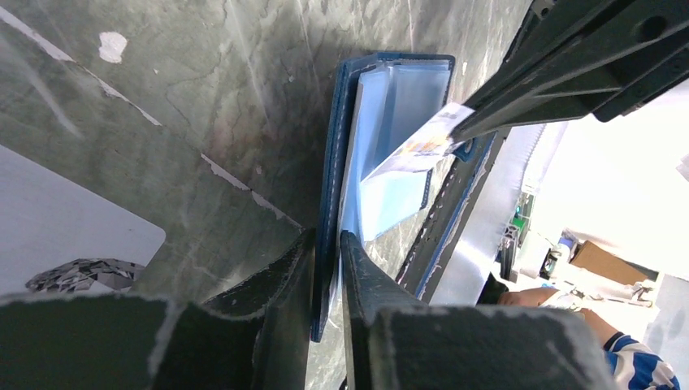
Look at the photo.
Please report the distance between the lens and pixel (192, 123).
~105 mm
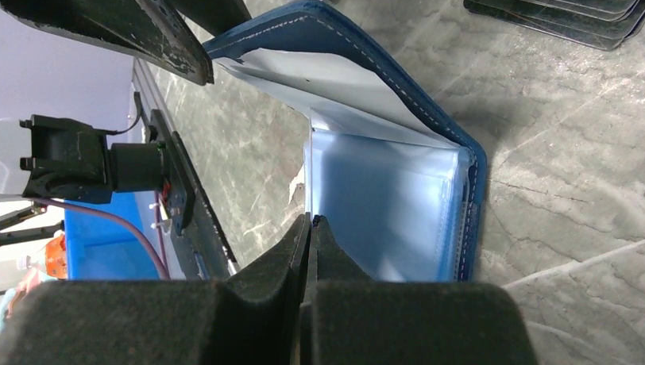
Please report the distance between the lens and pixel (36, 85).
~577 mm
